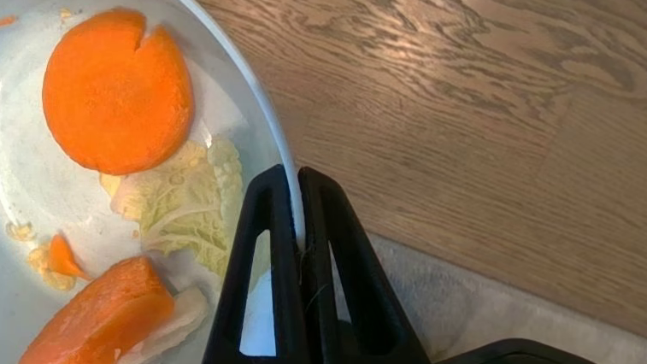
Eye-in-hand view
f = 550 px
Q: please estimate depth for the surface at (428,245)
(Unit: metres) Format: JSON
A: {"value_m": 0.779}
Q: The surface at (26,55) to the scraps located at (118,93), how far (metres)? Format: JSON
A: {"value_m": 0.032}
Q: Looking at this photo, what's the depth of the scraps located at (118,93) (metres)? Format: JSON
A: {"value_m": 0.137}
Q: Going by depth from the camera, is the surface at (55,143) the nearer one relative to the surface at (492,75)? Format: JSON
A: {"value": true}
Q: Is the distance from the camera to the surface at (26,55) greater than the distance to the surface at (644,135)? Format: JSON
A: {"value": false}
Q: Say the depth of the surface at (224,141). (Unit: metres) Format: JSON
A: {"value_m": 0.142}
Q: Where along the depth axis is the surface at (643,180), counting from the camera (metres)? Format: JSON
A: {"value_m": 0.755}
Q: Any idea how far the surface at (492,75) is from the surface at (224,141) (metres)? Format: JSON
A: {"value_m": 0.658}
